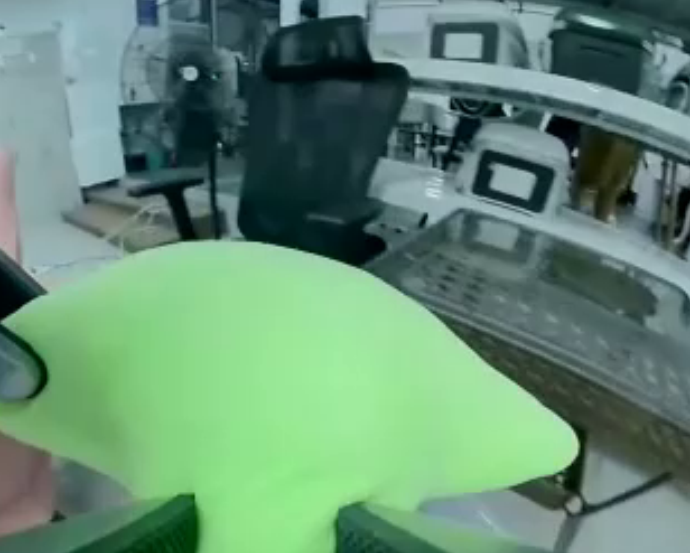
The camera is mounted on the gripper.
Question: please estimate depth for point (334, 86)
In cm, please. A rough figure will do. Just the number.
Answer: 94

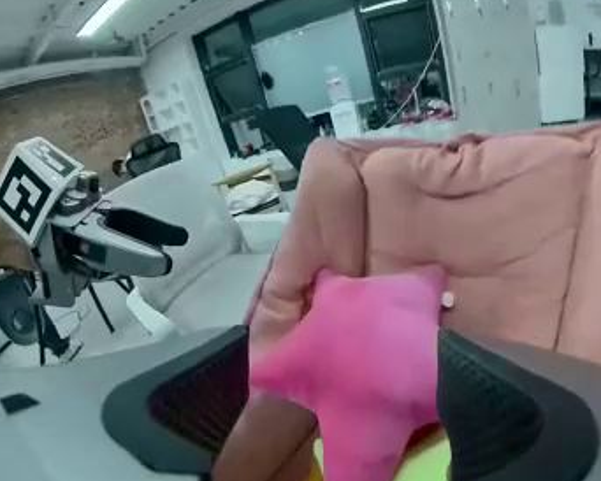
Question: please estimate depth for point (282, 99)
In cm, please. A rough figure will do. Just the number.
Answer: 351

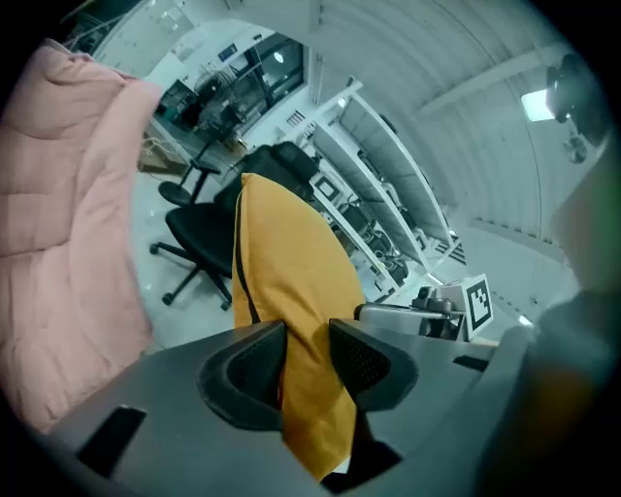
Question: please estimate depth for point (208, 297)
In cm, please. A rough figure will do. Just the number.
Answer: 89

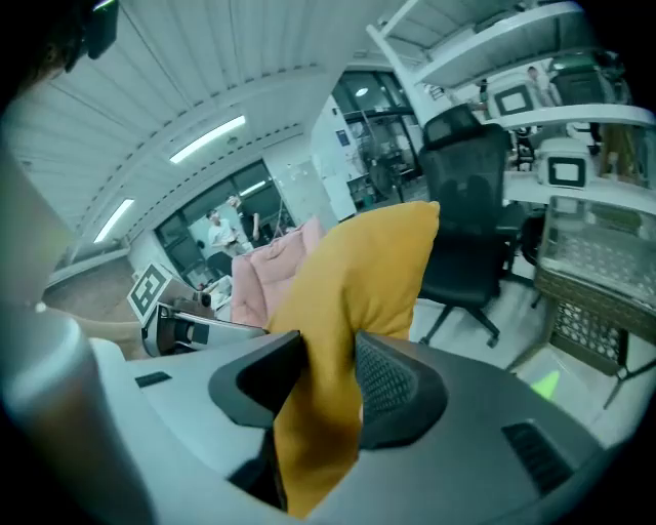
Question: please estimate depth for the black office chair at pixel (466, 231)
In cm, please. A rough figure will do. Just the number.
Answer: 68

